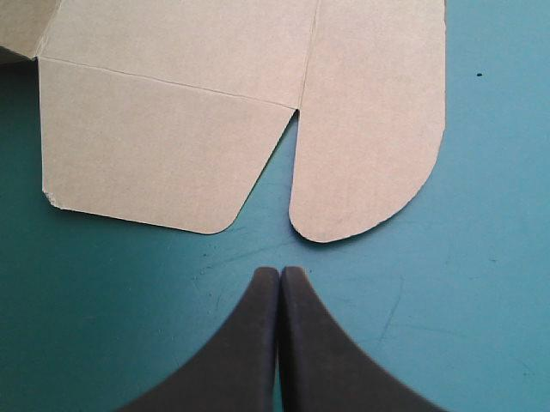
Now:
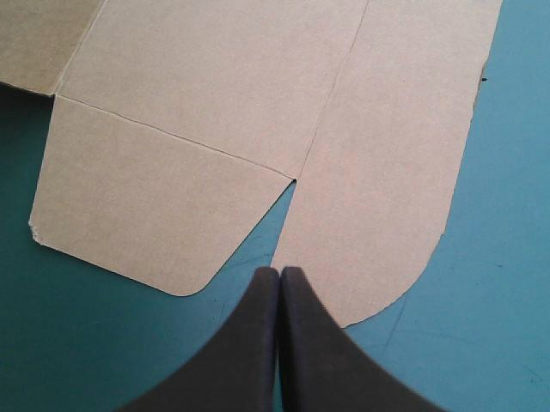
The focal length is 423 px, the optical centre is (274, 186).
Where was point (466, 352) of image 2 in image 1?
[460, 346]
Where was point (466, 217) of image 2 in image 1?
[461, 213]
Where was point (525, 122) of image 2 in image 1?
[519, 119]
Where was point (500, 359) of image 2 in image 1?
[494, 352]
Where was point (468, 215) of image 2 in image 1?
[463, 211]
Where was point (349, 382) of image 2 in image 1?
on the gripper
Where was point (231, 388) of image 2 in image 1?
on the gripper
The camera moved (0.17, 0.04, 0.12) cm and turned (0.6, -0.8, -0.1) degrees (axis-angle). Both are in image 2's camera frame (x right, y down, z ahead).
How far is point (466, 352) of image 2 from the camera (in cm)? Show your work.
Same point in image 1: (460, 346)
Lens distortion: small
Without the rotation = (460, 346) rotated by (-0.6, 0.8, 0.1) degrees = (468, 352)
Disparity in x = 468 - 466 = 2 px, too small to triangulate
Estimated depth: about 24.4 cm
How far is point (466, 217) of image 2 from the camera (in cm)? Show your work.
Same point in image 1: (461, 213)
Lens distortion: small
Without the rotation = (461, 213) rotated by (-0.6, 0.8, 0.1) degrees = (468, 218)
Disparity in x = 468 - 466 = 2 px, too small to triangulate
Estimated depth: about 27.3 cm
